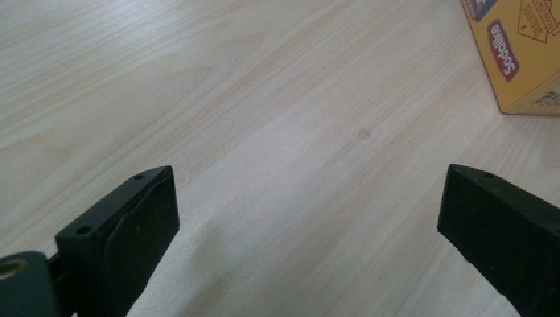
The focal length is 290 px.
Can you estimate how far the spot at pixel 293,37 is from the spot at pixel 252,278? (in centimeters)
13.8 centimeters.
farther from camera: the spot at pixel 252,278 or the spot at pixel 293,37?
The spot at pixel 293,37.
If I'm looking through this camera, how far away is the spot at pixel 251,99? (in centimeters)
15.7 centimeters.
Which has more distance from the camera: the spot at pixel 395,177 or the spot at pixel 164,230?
The spot at pixel 395,177.
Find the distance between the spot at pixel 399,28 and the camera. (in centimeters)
18.5 centimeters.
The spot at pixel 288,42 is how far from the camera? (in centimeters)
17.4 centimeters.
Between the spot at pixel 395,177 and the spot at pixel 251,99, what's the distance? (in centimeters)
8.5 centimeters.
